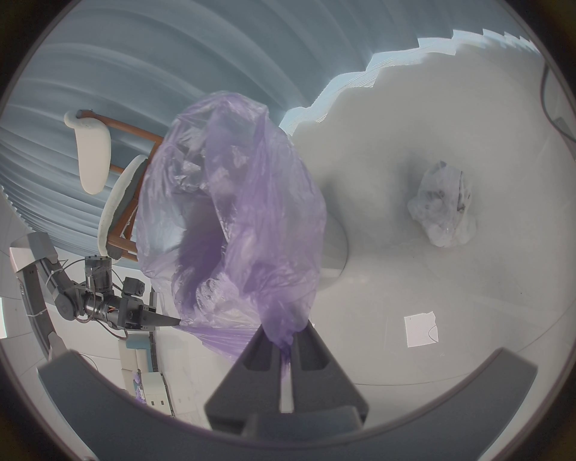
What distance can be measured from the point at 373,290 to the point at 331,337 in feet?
0.361

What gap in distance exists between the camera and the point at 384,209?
0.842 ft

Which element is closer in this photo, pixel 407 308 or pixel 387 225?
pixel 407 308

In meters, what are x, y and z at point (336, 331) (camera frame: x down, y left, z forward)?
(0.172, -0.083, 0.232)

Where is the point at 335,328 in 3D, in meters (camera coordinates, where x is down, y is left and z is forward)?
(0.167, -0.082, 0.235)

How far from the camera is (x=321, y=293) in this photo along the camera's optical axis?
10.83 inches

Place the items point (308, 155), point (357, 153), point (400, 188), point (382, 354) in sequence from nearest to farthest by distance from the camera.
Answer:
point (382, 354) → point (400, 188) → point (357, 153) → point (308, 155)

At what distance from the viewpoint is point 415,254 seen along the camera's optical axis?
0.633 ft

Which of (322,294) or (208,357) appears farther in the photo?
(208,357)

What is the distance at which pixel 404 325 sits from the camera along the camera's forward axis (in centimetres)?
17.3

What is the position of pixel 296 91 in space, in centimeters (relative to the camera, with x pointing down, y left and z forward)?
(-46.2, -2.9, 40.8)

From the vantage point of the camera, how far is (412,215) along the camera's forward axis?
0.212 metres

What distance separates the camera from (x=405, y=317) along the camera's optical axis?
17.6 cm

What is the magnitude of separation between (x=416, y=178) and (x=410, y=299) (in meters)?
0.201

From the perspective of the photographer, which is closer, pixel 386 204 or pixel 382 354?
pixel 382 354

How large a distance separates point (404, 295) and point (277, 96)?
0.683 m

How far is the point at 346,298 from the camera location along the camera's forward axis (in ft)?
0.792

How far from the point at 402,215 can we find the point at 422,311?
15.5cm

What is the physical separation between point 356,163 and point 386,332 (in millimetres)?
332

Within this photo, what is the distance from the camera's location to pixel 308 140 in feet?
1.456

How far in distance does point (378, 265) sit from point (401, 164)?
0.193 meters

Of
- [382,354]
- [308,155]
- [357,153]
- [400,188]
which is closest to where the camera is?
[382,354]

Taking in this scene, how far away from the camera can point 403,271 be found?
0.199 meters
